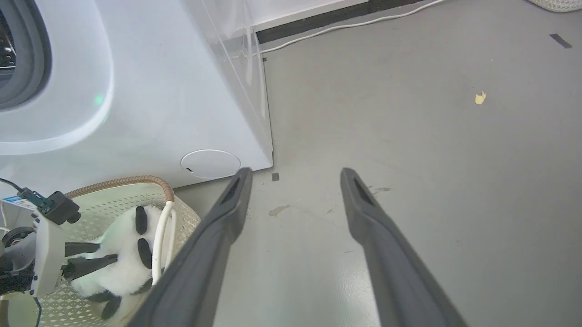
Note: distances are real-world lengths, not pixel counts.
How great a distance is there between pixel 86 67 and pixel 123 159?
185 mm

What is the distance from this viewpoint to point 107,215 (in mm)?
505

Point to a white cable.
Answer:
(341, 27)

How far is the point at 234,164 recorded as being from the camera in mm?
499

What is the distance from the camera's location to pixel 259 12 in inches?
29.89

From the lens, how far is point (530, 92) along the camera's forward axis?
0.535m

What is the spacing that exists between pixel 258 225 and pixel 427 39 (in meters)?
0.752

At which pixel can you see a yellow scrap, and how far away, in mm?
[480,97], 556 mm

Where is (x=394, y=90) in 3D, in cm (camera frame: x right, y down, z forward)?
(28.6, -24.6, 61.6)

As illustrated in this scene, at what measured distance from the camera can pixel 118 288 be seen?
0.405 meters

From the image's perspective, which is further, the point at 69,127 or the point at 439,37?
the point at 439,37

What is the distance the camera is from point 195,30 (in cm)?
26.7

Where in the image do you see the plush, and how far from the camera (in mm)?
(122, 268), 394 mm

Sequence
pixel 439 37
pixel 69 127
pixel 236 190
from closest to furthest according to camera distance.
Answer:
pixel 236 190 → pixel 69 127 → pixel 439 37

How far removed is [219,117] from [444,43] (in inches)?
28.00

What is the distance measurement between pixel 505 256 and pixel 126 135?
71.5 cm

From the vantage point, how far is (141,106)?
0.342 metres

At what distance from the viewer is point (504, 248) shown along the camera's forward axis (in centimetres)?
39.6

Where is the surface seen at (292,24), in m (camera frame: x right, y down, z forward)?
(0.004, -0.558, 0.800)
